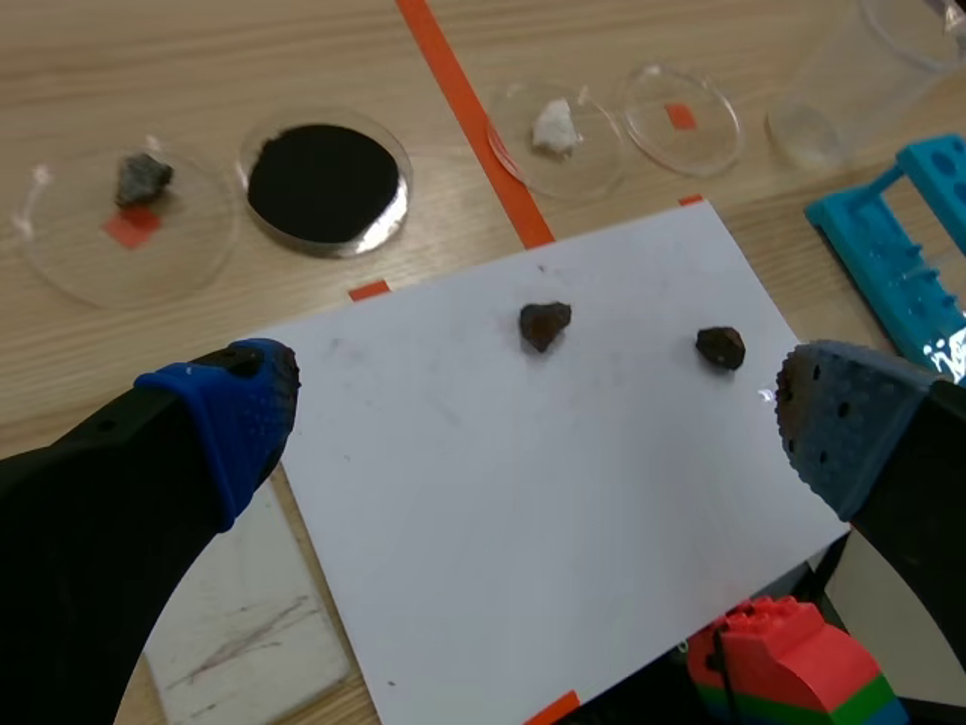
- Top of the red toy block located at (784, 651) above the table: 51 mm.
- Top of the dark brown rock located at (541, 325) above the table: 15 mm.
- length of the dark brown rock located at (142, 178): 26 mm.
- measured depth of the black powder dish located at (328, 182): 309 mm.
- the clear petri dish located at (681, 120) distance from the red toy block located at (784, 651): 327 mm.
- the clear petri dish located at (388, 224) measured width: 89 mm.
